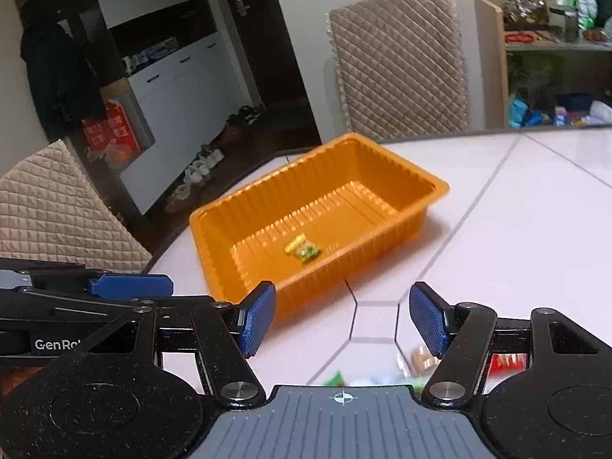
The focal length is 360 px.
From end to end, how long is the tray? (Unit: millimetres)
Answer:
about 276 millimetres
